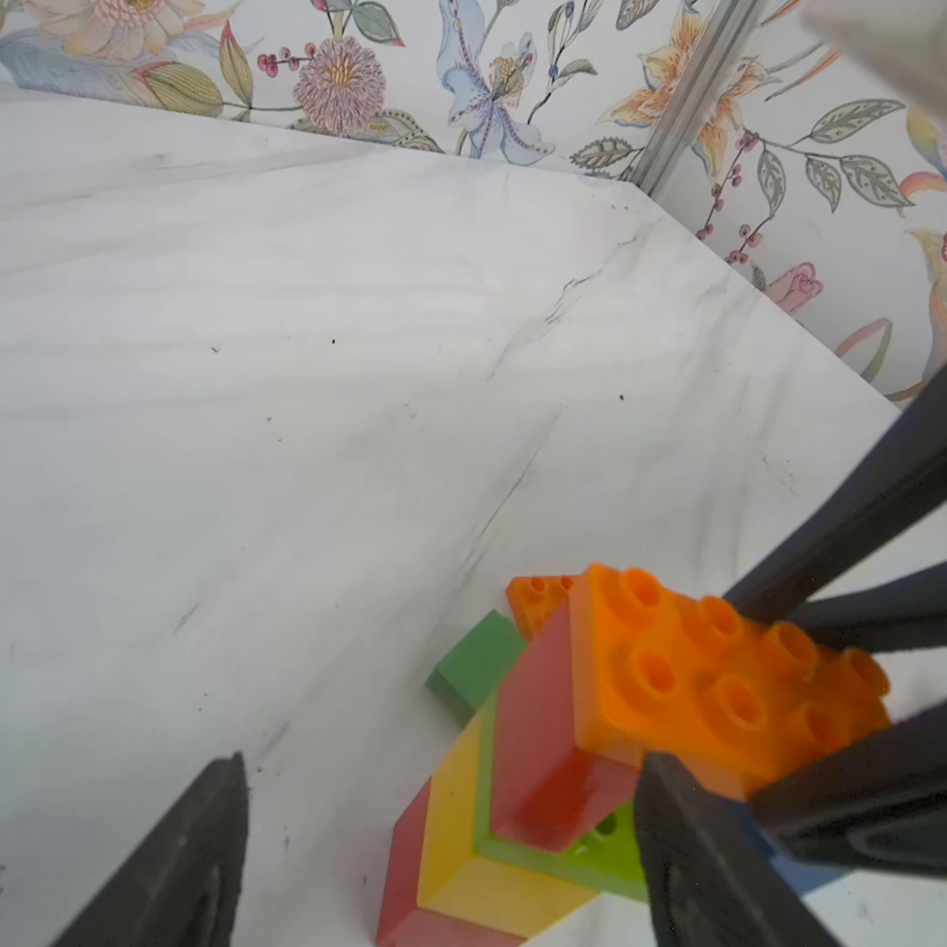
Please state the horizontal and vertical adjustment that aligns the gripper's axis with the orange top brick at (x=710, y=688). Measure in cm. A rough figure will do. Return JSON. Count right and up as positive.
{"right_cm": 4, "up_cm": 1}

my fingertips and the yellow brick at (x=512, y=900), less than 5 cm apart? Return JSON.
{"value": false}

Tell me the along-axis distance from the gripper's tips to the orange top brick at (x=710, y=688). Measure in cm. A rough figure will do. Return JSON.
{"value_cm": 1}

